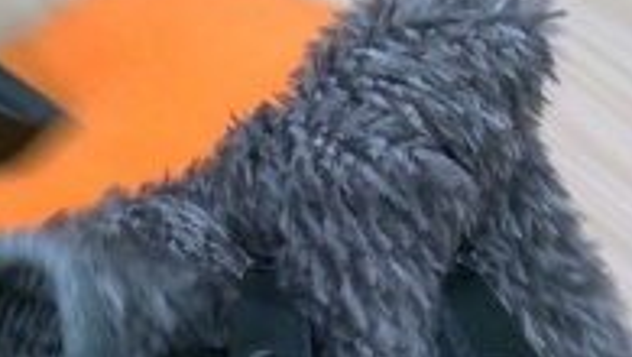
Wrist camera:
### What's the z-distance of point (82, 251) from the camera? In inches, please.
3.7 inches.

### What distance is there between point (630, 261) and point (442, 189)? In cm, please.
Around 16.5 centimetres, point to point.

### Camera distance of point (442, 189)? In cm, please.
I'd say 8.7 centimetres.

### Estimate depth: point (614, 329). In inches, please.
It's about 3.8 inches away.

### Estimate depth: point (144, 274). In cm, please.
Looks like 9.1 centimetres.

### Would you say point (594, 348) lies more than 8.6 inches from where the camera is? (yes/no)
No

